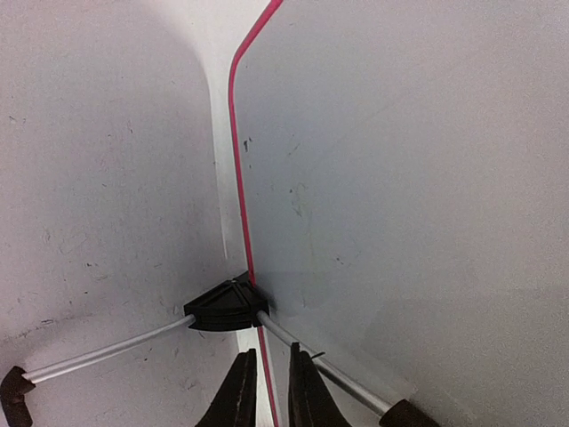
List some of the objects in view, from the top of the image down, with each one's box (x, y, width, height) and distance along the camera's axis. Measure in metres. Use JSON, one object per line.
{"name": "black plastic corner bracket", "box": [184, 272, 84, 60], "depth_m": 0.151}
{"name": "silver metal rod", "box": [22, 315, 174, 69], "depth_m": 0.091}

